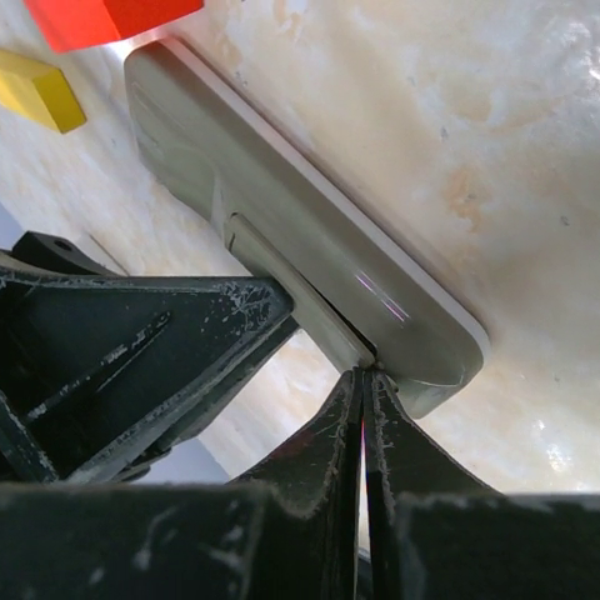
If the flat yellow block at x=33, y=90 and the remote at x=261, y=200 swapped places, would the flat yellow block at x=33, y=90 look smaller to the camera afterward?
no
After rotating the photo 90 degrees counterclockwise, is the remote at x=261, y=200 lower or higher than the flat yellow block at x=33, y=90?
higher
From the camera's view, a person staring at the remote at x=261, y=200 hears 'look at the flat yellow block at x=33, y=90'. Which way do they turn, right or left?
left
